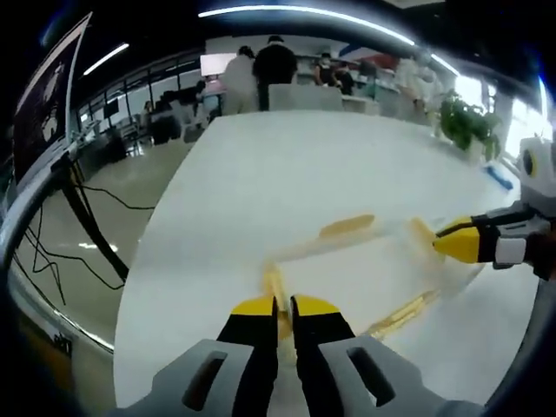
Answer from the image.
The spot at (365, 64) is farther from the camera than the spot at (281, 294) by 2850 mm.
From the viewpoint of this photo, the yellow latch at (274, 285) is 172 mm away.
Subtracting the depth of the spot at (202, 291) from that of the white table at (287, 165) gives 233 mm.
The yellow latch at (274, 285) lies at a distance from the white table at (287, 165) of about 291 mm.
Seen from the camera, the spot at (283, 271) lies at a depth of 187 mm.
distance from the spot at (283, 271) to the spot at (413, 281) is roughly 149 mm
